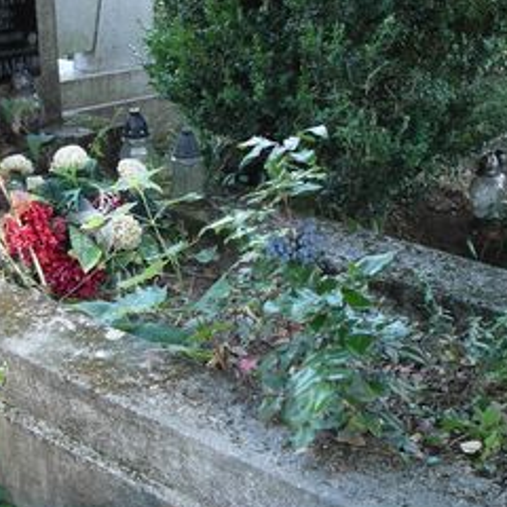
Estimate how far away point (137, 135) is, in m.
2.941
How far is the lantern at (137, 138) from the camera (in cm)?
299.1
